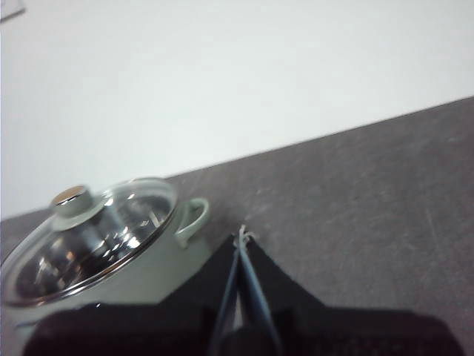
Which direction, left or right, in the camera's frame, would you tell someone to slide the gripper so it sits level with the lid at pixel (92, 233) side to side?
=> Left.
If the hand sits mid-frame, which side of it, right or left, has less room to spare because of the pot at pixel (117, 246)?
=> Left.
